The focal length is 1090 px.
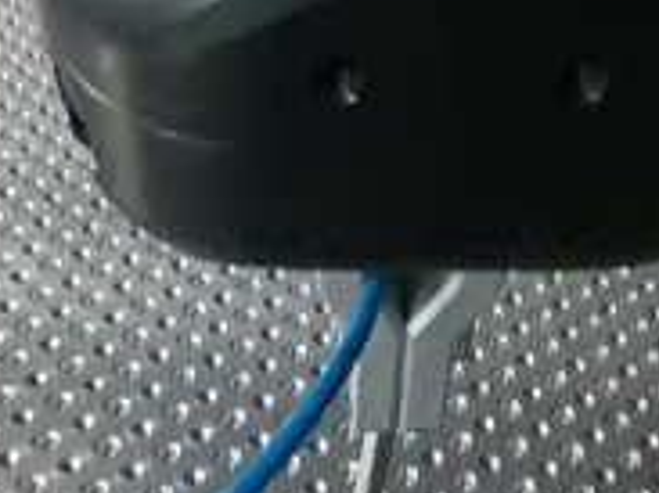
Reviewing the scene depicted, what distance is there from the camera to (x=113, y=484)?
1.127ft

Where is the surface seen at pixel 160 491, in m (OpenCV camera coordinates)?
(-0.054, 0.078, 0.344)

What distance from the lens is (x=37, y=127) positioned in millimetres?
534

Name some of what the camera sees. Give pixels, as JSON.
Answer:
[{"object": "small grey forked clip", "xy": [412, 358]}]

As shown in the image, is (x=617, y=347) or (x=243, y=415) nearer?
(x=243, y=415)

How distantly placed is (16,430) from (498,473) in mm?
163

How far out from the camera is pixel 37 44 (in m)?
0.610

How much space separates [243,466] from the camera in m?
0.356

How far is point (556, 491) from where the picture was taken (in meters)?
0.364

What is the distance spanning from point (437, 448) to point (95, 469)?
4.59 inches

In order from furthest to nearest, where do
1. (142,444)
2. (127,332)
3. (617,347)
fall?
(617,347) > (127,332) > (142,444)

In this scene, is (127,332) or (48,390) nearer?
(48,390)

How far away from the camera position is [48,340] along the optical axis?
40.1cm

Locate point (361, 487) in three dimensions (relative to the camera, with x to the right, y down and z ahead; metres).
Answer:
(0.008, 0.062, 0.278)

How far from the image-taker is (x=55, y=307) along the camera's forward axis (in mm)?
417

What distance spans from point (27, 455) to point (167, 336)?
78mm

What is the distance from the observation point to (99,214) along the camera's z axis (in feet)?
1.560
